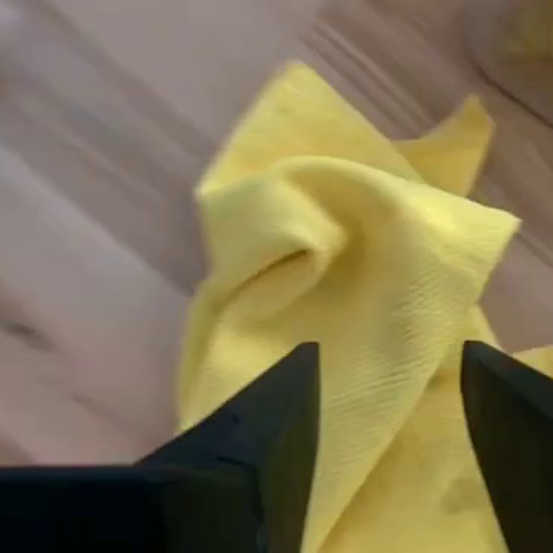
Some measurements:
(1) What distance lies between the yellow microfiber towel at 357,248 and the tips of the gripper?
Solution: 49 mm.
